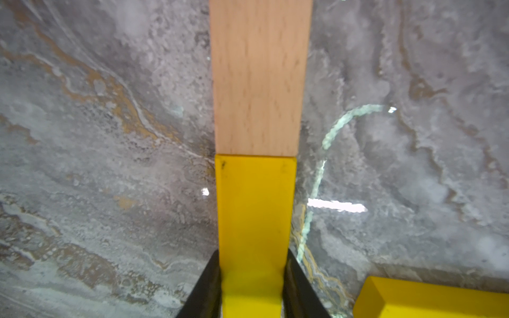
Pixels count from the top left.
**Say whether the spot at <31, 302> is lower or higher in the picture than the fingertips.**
lower

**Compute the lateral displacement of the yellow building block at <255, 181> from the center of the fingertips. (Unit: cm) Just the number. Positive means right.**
0.1

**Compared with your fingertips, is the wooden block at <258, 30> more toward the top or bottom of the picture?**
top

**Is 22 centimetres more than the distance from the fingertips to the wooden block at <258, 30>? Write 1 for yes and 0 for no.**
1

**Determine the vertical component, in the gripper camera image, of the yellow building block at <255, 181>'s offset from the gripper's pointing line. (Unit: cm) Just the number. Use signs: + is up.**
5.1

